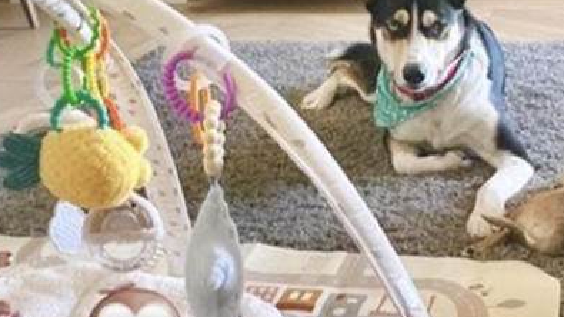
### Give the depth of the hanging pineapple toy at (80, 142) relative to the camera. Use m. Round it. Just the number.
1.5

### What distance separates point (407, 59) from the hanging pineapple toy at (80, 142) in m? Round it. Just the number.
1.2

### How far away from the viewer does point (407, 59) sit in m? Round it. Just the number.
2.6

